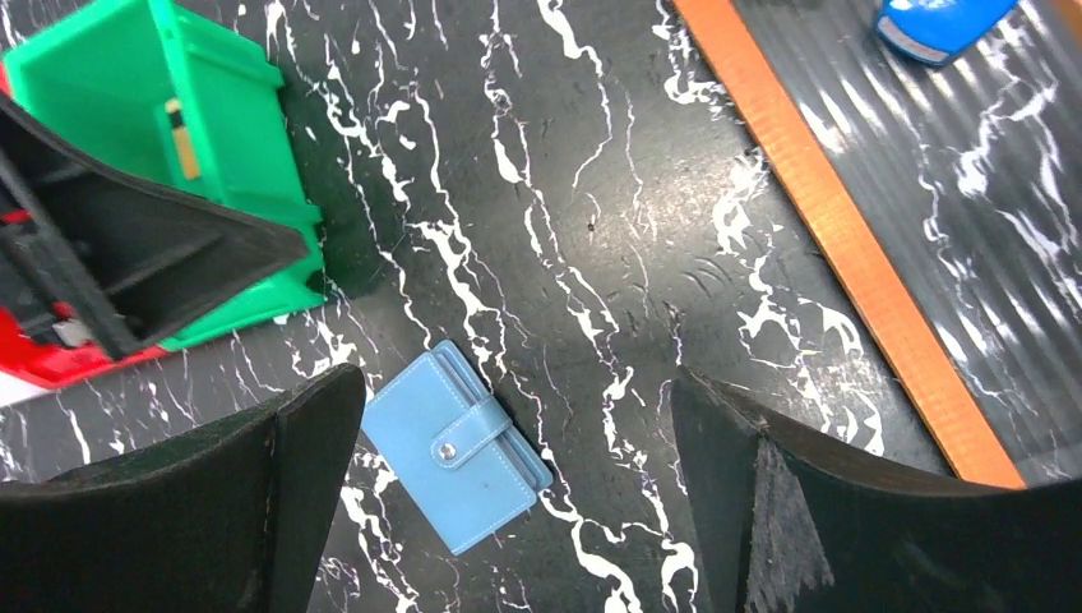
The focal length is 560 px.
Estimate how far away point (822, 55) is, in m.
0.253
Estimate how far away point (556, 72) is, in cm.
29.8
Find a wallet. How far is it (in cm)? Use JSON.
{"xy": [471, 471], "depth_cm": 31.1}
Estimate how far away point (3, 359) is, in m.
0.354
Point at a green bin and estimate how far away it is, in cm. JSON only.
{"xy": [133, 58], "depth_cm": 30.9}
